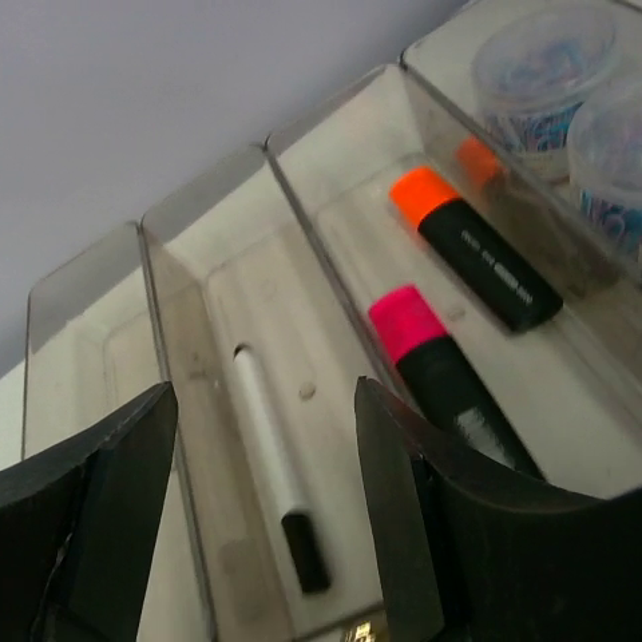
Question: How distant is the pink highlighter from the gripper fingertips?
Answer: That's about 88 mm.

